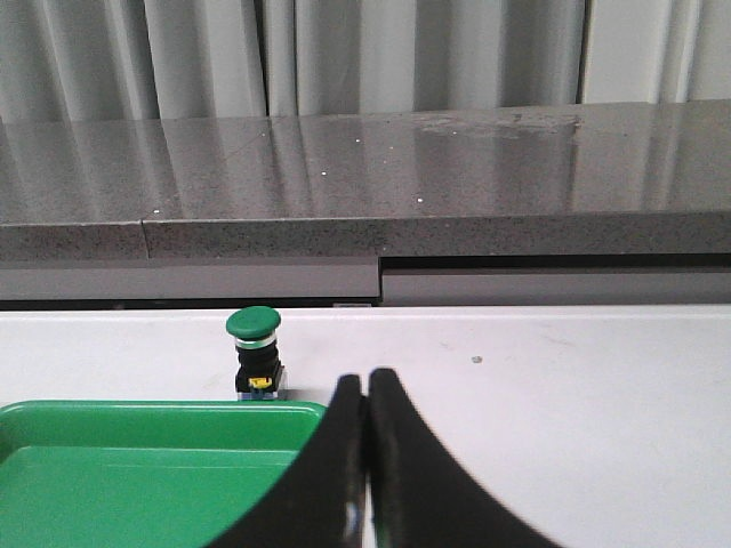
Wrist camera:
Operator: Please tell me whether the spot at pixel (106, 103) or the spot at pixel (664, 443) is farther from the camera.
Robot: the spot at pixel (106, 103)
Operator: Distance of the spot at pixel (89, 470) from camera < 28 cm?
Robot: no
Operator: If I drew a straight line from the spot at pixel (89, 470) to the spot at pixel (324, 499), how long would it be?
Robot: 36.8 cm
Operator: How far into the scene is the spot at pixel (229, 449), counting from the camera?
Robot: 38.6 cm
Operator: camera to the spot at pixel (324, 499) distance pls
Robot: 7.0 cm
